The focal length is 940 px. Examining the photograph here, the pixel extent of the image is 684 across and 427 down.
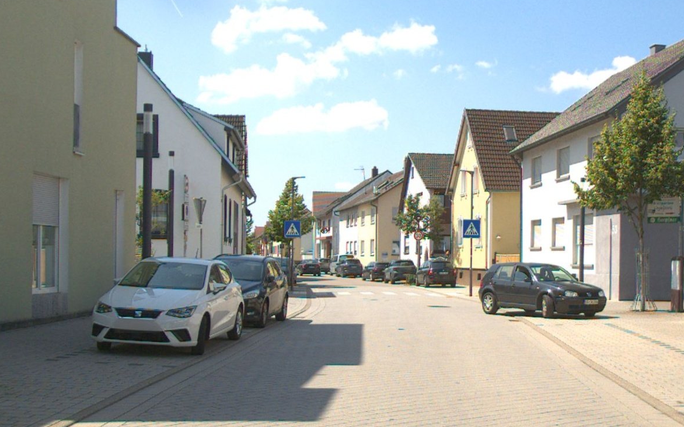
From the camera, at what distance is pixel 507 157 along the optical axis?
175ft

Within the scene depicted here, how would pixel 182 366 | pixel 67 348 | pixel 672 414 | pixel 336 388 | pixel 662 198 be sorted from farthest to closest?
pixel 662 198
pixel 67 348
pixel 182 366
pixel 336 388
pixel 672 414

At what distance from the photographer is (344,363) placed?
45.6 ft

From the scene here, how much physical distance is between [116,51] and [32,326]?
25.6 ft

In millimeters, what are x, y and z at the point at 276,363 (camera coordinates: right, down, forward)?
(-959, 2104, 13852)

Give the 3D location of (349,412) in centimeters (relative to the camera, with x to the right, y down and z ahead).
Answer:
(7, 190, 941)

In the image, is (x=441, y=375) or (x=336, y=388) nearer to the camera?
(x=336, y=388)

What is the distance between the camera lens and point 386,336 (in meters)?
18.3

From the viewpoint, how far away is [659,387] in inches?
449

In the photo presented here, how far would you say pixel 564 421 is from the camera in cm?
892

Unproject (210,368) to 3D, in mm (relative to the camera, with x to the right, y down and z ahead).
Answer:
(-1853, 2094, 13456)

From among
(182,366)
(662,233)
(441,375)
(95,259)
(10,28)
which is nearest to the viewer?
(441,375)

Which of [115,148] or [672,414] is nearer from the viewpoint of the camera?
[672,414]

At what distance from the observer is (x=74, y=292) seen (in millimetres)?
21029

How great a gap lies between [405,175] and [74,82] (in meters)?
51.9

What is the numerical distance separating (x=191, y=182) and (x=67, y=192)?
16.7m

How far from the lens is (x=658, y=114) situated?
90.7ft

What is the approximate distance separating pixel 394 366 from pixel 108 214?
1183 centimetres

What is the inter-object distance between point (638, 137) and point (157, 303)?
1759 cm

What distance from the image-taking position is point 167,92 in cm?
3751

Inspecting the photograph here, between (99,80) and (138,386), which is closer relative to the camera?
(138,386)

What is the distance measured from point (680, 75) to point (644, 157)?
26.9 ft

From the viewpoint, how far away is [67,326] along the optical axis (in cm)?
1905
